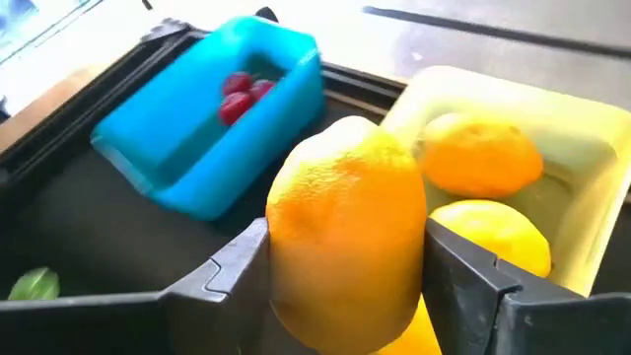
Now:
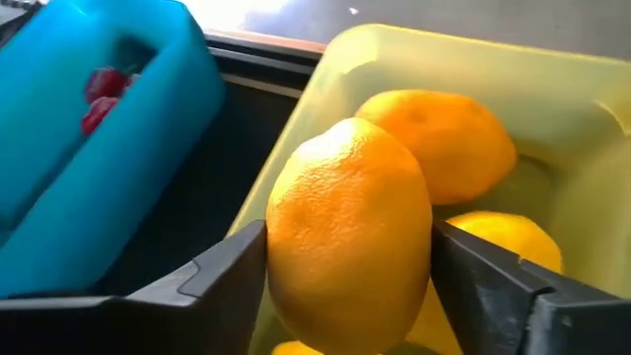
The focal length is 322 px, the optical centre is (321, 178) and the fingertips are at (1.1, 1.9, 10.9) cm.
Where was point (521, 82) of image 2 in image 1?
[552, 118]
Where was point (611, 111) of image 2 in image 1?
[612, 146]
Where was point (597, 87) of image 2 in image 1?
[605, 127]
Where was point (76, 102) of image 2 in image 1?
[215, 94]
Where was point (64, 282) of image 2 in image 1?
[198, 213]
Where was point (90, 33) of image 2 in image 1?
[234, 48]
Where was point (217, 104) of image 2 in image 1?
[316, 111]
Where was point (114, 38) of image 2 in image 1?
[250, 54]
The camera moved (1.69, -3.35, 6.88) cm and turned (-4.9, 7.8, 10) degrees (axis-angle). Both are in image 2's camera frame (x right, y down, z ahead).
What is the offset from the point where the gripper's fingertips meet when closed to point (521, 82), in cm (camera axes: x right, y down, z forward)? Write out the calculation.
Match in image 1: (552, 118)
Lens distortion: small
Corrected for the turn = (552, 118) rotated by (4.9, -7.8, -10) degrees = (481, 61)
Shift in x = 481 - 521 = -40 px
Pixels from centre = 481 - 321 = 160 px
Depth = (focal length * move right - pixels from centre * move ahead) / shift = (322 * 1.69 - 160 * 6.88) / (-40) = (544.18 - 1100.8) / (-40) = -556.62 / (-40) = 13.9 cm
Right of the camera = (x - centre x) * depth / focal length = (521 - 321) * 13.9 / 322 = 8.6 cm
Down from the camera = (y - centre y) * depth / focal length = (82 - 178) * 13.9 / 322 = -4.1 cm
From the fingertips = (right, down, depth) - fingertips = (8.6, -4.1, 13.9) - (1.1, 1.9, 10.9) = (7.5, -6.0, 3.0) cm
Would closing now pinch that exact spot? no
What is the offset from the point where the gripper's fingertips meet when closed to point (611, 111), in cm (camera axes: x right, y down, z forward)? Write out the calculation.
Match in image 1: (612, 146)
Lens distortion: small
Corrected for the turn = (612, 146) rotated by (4.9, -7.8, -10) degrees = (534, 80)
Shift in x = 534 - 611 = -77 px
Pixels from centre = 534 - 321 = 213 px
Depth = (focal length * move right - pixels from centre * move ahead) / shift = (322 * 1.69 - 213 * 6.88) / (-77) = (544.18 - 1465.44) / (-77) = -921.26 / (-77) = 12.0 cm
Right of the camera: about 11.0 cm
Down from the camera: about -2.5 cm
From the fingertips = (right, down, depth) - fingertips = (11.0, -2.5, 12.0) - (1.1, 1.9, 10.9) = (9.9, -4.4, 1.1) cm
Would closing now pinch that exact spot? no
